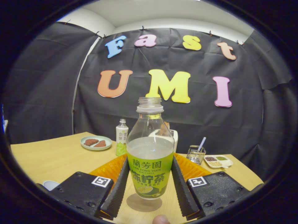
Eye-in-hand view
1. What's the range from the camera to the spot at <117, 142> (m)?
Around 0.41 metres.
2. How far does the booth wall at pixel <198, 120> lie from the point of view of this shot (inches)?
Around 22 inches.
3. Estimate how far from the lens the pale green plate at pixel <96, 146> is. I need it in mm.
437 millimetres, roughly.
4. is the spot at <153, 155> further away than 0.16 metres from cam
no
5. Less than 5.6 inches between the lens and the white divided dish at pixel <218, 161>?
no
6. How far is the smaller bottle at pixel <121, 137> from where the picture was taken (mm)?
410 millimetres from the camera.
